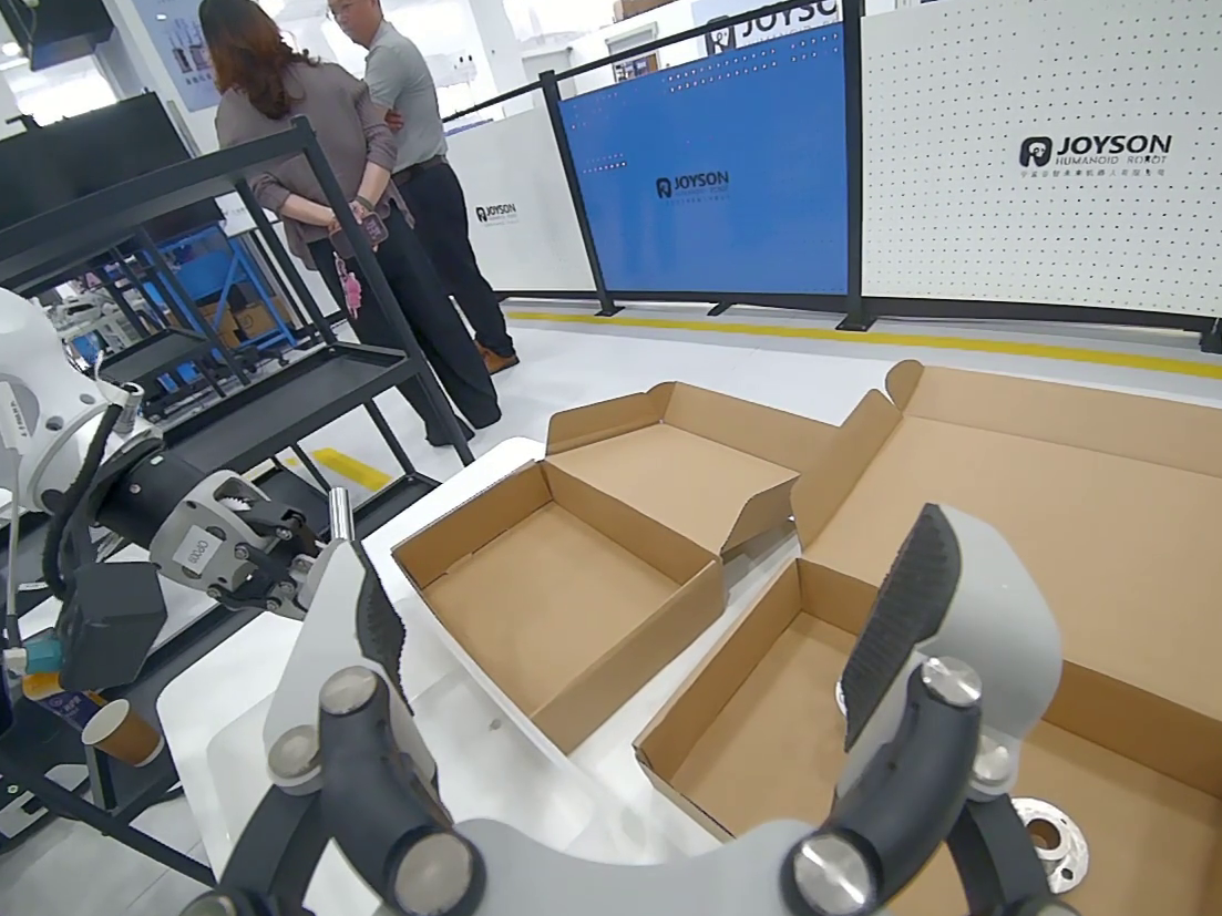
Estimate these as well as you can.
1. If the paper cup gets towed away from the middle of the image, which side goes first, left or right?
Left
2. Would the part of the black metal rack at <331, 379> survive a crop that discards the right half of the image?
Yes
